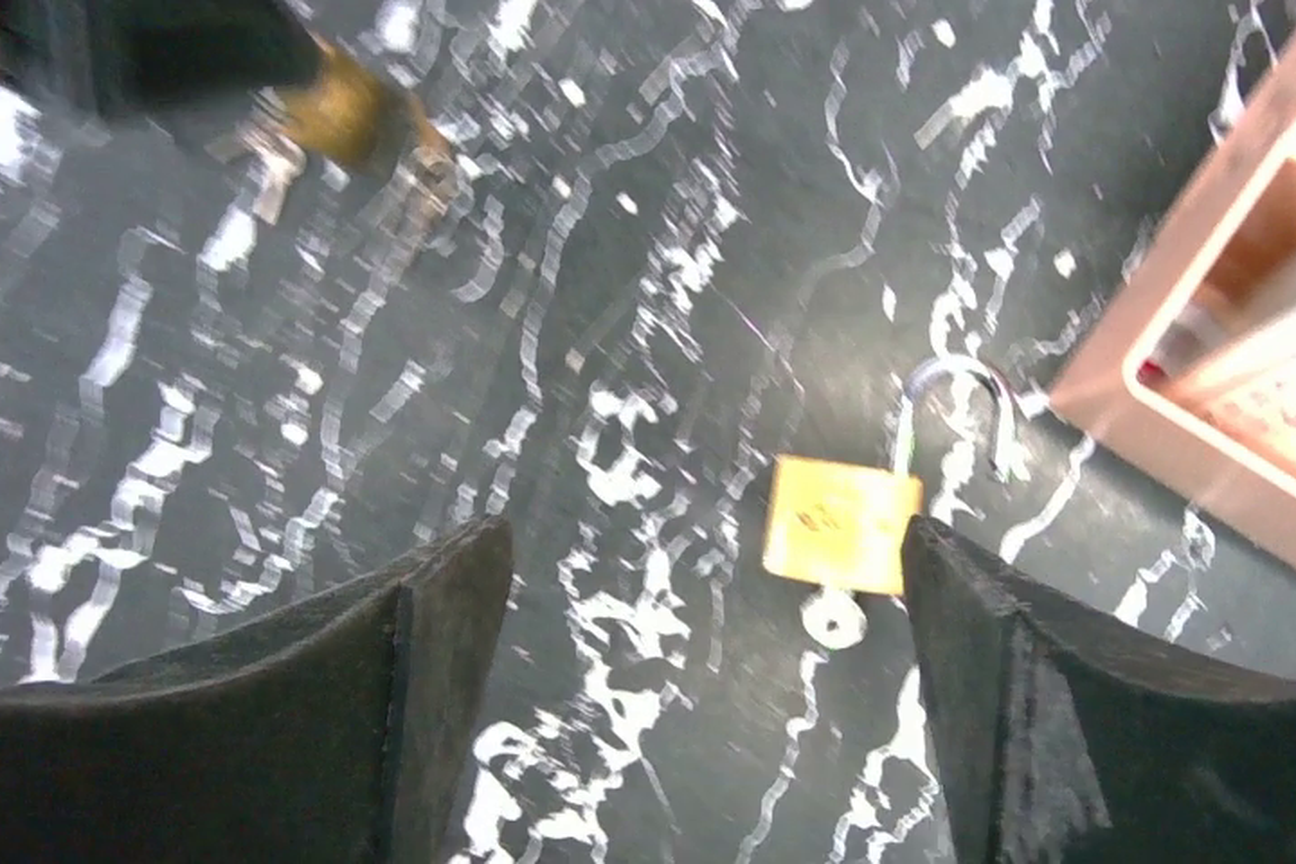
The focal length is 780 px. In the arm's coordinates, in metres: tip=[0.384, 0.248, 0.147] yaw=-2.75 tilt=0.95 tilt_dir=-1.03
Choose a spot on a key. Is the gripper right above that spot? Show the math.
Key: at (834, 618)
Going straight down, the gripper lands at: (786, 513)
Offset right in the image ~ 0.014 m
Offset up in the image ~ -0.036 m
Image right, in the arm's axes = (cos(yaw), sin(yaw)) = (cos(-2.75), sin(-2.75)) = (-0.924, -0.382)
Image up, in the arm's axes = (-sin(yaw), cos(yaw)) = (0.382, -0.924)
Move = offset right * image right + offset up * image up = 0.014 * (-0.924, -0.382) + (-0.036) * (0.382, -0.924) = (-0.027, 0.028) m
Goal = tip + move = (0.384, 0.248) + (-0.027, 0.028) = (0.357, 0.276) m
Distance to move = sqrt((-0.027)**2 + 0.028**2) = 0.039 m
Lined up (within 0.02 m)? 0.039 >= 0.02, so no
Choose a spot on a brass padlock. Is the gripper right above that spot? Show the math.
Brass padlock: at (841, 522)
Going straight down, the gripper lands at: (786, 513)
Offset right in the image ~ 0.018 m
Offset up in the image ~ -0.003 m
Image right, in the arm's axes = (cos(yaw), sin(yaw)) = (cos(-2.75), sin(-2.75)) = (-0.924, -0.382)
Image up, in the arm's axes = (-sin(yaw), cos(yaw)) = (0.382, -0.924)
Move = offset right * image right + offset up * image up = 0.018 * (-0.924, -0.382) + (-0.003) * (0.382, -0.924) = (-0.018, -0.004) m
Goal = tip + move = (0.384, 0.248) + (-0.018, -0.004) = (0.366, 0.244) m
Distance to move = sqrt((-0.018)**2 + (-0.004)**2) = 0.018 m
Lined up (within 0.02 m)? 0.018 < 0.02, so yes
